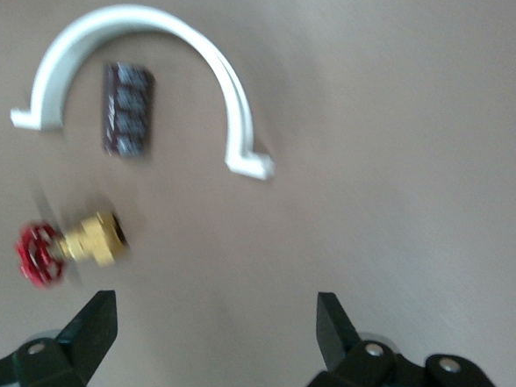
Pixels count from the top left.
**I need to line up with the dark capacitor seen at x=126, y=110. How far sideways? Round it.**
Approximately 7 centimetres left.

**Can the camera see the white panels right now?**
no

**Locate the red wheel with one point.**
x=40, y=254

